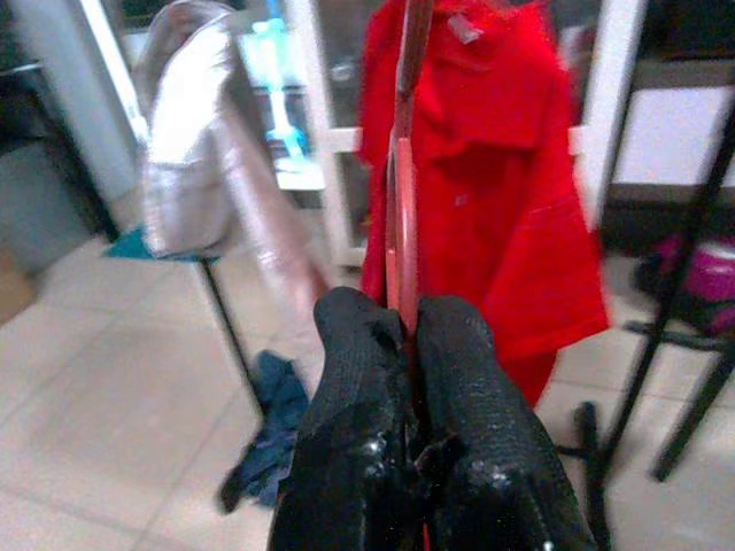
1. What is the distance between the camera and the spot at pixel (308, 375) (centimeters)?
Approximately 60.5 cm.
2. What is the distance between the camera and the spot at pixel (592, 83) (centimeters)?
Approximately 98.8 cm.
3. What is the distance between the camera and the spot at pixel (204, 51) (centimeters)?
Approximately 46.7 cm.
